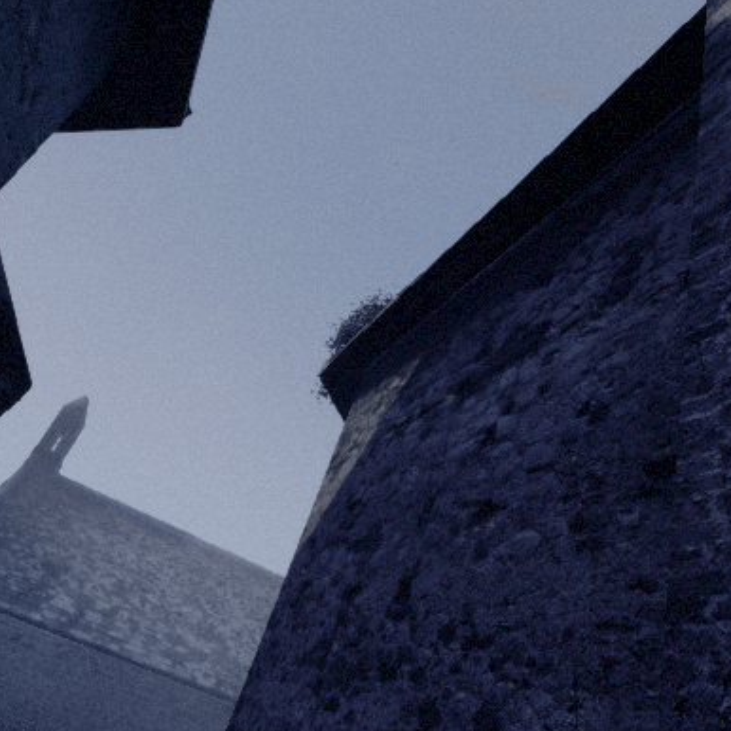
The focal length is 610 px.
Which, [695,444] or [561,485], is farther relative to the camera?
[561,485]

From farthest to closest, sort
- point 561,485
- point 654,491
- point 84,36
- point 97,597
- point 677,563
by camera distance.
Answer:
point 97,597
point 84,36
point 561,485
point 654,491
point 677,563

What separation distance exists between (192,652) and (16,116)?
24.4 m

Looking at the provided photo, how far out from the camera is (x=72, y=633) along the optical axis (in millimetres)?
21823

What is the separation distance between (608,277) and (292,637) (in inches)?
177

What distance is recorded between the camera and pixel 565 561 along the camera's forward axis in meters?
3.22

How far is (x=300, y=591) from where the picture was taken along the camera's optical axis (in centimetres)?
651

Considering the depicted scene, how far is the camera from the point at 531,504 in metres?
3.71

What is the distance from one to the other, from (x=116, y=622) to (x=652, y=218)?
25.2m

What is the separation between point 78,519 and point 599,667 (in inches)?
1145

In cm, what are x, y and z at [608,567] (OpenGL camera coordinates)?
(119, -99, -295)

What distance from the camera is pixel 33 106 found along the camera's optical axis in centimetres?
453

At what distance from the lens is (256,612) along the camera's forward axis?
28677 mm

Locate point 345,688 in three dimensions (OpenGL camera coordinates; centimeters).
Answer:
(-15, -246, -452)

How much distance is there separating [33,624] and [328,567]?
2053 centimetres

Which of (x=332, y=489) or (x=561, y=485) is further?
(x=332, y=489)

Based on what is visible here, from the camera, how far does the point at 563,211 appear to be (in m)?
5.48

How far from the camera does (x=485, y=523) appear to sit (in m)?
4.02

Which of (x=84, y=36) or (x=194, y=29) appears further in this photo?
(x=194, y=29)

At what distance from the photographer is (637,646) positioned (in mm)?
2605

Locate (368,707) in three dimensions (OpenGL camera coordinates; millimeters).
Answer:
(18, -2385, -4138)

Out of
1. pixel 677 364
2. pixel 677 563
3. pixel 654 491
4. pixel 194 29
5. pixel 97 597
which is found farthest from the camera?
pixel 97 597

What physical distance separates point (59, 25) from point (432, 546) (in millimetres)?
4574
